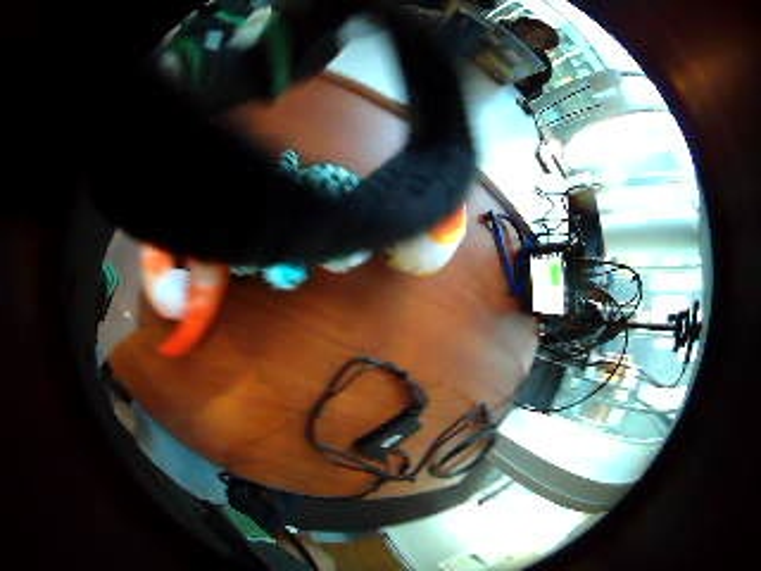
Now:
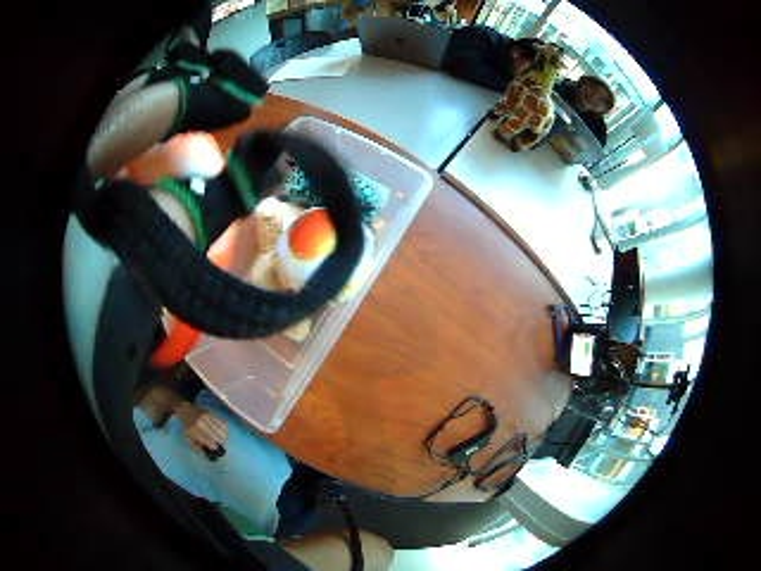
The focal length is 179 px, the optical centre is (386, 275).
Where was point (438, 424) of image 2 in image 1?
[314, 407]
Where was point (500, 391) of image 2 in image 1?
[419, 343]
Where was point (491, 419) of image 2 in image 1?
[409, 391]
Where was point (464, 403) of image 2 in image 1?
[347, 370]
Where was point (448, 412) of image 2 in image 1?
[324, 387]
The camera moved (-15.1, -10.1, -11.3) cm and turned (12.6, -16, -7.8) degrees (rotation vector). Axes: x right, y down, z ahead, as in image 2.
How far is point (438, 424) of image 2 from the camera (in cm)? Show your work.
In image 1: (314, 407)
Lens distortion: too large to triangulate
Depth ≈ 25.5 cm
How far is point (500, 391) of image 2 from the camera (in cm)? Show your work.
In image 1: (419, 343)
Lens distortion: too large to triangulate
Depth ≈ 28.0 cm
